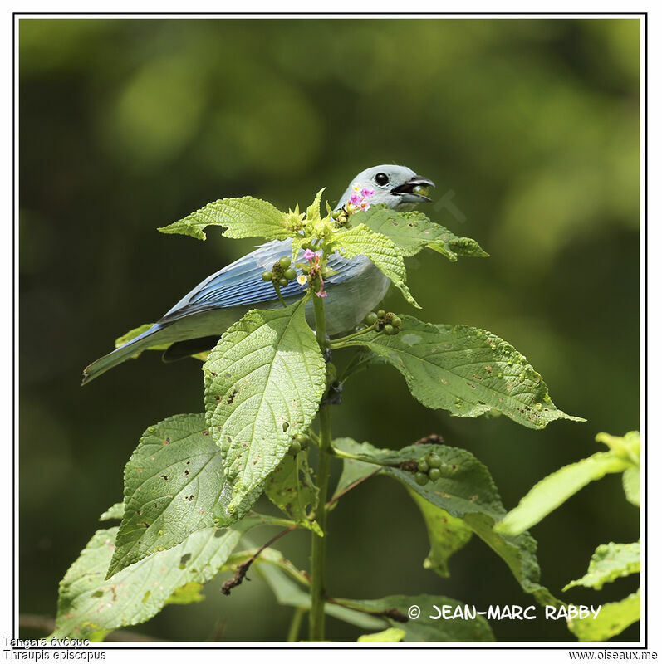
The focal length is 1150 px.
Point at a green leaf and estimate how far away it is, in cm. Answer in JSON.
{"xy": [463, 370], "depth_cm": 39.9}
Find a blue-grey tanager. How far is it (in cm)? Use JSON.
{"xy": [260, 294], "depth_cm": 47.8}
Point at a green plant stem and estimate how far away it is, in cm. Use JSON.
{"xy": [321, 500], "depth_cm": 40.9}
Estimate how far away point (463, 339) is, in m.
0.402
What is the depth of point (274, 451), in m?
0.354
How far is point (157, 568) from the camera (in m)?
0.421
